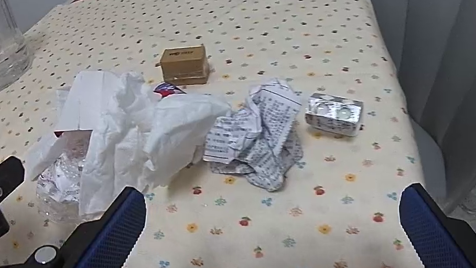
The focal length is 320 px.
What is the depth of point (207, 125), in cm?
21.5
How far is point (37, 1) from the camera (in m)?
1.110
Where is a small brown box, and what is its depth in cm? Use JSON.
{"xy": [185, 65], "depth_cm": 32.1}
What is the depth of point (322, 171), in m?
0.234
